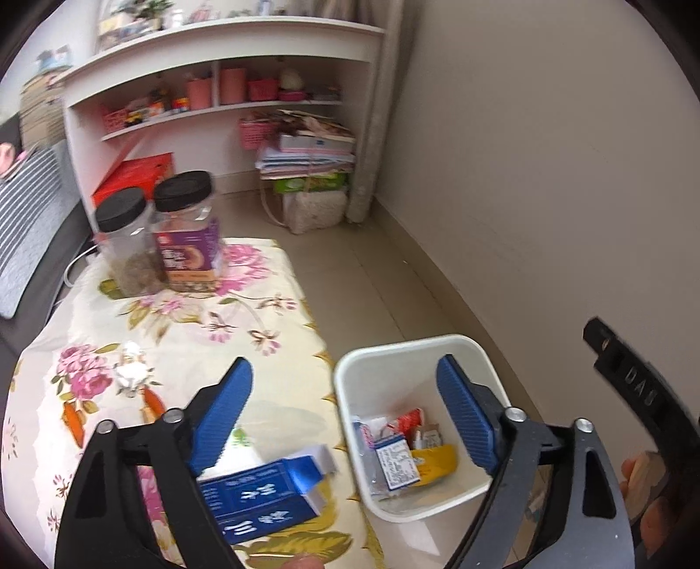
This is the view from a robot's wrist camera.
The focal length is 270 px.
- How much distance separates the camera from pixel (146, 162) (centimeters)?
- 77.4 centimeters.
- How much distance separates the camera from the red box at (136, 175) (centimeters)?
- 67.8 centimeters.
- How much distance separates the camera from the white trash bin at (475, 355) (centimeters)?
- 36.3 centimeters.
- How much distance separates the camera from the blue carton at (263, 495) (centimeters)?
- 17.2 centimeters.
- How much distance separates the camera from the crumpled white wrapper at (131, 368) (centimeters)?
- 24.8 centimeters.
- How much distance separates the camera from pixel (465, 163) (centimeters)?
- 59.2 centimeters.
